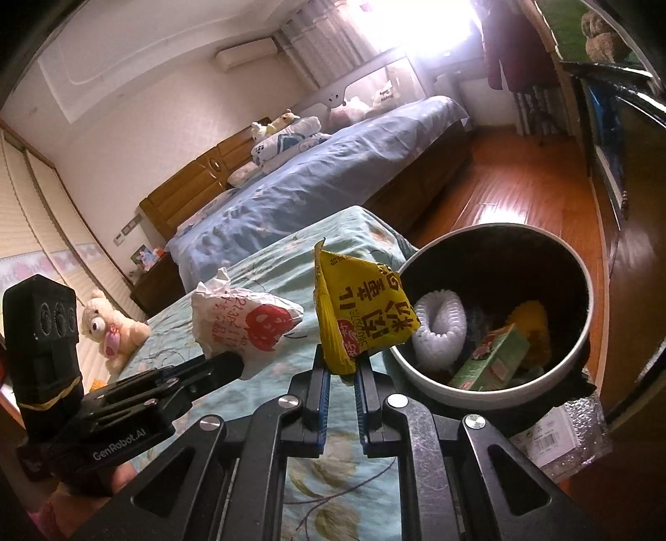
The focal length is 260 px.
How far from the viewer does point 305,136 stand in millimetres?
1678

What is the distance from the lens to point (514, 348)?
0.192 m

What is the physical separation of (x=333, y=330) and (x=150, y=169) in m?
2.804

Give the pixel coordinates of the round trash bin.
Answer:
(582, 341)

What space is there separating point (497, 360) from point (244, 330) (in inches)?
8.06

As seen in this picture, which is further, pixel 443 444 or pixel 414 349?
pixel 414 349

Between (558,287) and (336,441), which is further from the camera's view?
(558,287)

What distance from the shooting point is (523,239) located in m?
0.228

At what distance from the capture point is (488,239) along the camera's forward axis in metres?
0.260

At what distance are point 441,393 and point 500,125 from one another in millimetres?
2629

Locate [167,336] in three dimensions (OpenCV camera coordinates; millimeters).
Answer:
(-358, 106, 450)

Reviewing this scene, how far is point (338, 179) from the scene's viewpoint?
79.5 cm

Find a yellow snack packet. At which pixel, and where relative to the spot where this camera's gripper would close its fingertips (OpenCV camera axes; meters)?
(362, 311), offset (0.010, -0.025, -0.018)

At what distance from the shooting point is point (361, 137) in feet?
2.981

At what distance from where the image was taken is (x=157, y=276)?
187.4cm

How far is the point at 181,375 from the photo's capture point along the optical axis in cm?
12.4

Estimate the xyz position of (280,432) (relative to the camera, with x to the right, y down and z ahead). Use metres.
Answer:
(-0.016, 0.042, 0.064)

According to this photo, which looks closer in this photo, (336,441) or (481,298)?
(336,441)

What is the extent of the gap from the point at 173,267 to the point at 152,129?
5.007ft
